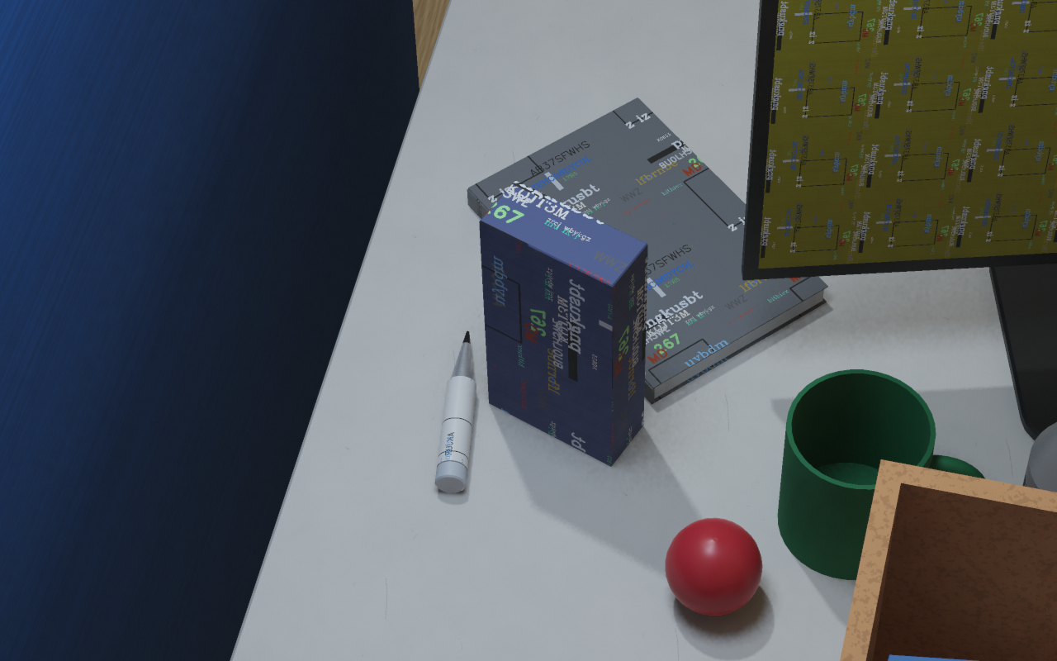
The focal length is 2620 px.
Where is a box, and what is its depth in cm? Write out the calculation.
Position in the image: (564, 321)
Endpoints: (485, 321), (645, 325)
Apparent span = sqrt((645 - 485)**2 + (325 - 321)**2) = 160 px
Real span ~ 10.0 cm
Distance from the camera = focal length * real span / apparent span = 2620 * 10.0 / 160 = 163.8 cm
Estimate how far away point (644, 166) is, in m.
1.738
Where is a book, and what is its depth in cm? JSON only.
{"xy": [681, 235], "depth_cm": 170.0}
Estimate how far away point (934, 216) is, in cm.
154.9
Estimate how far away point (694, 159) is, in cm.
174.1
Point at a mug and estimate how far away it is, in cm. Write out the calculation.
Position in the image: (848, 450)
Endpoints: (778, 524), (927, 407)
Apparent span = sqrt((927 - 778)**2 + (524 - 407)**2) = 189 px
Real span ~ 11.7 cm
Distance from the camera = focal length * real span / apparent span = 2620 * 11.7 / 189 = 162.2 cm
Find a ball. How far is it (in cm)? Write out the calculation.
Position in the image: (713, 566)
Endpoints: (713, 518), (713, 615)
Apparent span = 615 - 518 = 97 px
Real span ~ 5.6 cm
Distance from the camera = focal length * real span / apparent span = 2620 * 5.6 / 97 = 151.3 cm
